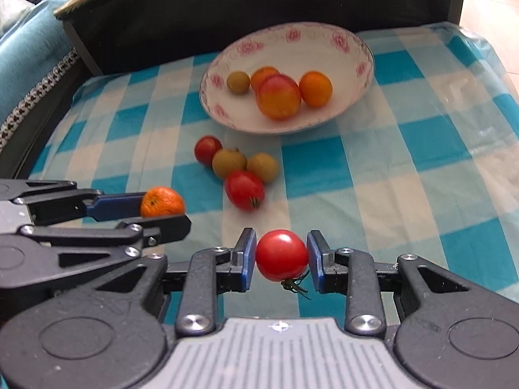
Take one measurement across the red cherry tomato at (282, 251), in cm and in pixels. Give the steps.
Real size ≈ 2.6 cm
Edge pixels: (280, 283), (284, 229)
Apparent size = √((284 − 280)² + (283 − 229)²) = 54 px
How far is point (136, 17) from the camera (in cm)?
35.5
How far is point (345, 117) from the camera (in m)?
0.27
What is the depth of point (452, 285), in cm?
6.9
